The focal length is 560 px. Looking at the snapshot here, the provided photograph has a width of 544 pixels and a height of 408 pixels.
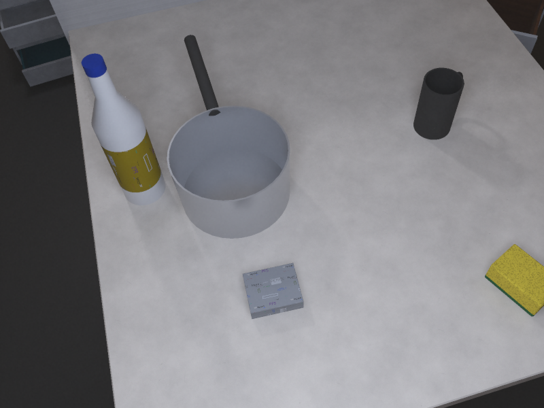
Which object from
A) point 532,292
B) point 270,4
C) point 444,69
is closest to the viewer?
point 532,292

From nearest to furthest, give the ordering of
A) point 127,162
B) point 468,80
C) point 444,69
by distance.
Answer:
point 127,162
point 444,69
point 468,80

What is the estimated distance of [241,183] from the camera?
1012 millimetres

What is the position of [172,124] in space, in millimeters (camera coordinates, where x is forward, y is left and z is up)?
(1107, 196, 157)

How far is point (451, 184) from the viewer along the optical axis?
3.255 ft

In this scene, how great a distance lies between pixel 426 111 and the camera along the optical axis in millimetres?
1003

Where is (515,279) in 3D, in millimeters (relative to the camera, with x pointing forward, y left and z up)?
(841, -363, -113)

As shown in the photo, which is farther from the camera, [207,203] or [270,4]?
[270,4]

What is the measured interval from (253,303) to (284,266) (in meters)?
0.08

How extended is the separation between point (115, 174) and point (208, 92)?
21.2 cm

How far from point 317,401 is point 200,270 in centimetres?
27.8

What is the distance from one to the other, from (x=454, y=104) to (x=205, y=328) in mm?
569

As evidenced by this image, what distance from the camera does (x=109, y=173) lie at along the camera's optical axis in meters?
1.05

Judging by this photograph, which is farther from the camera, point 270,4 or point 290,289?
point 270,4

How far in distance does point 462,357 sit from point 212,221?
1.420 feet

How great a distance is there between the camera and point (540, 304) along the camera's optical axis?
81.8 cm

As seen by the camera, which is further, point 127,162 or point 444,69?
point 444,69

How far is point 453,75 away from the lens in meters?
0.99

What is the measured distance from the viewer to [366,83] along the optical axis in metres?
1.14

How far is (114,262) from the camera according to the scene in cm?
94.0

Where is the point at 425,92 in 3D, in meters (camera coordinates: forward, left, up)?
(0.979, -0.266, 0.193)

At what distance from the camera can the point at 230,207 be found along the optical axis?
87.0cm

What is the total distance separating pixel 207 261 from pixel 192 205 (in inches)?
3.91
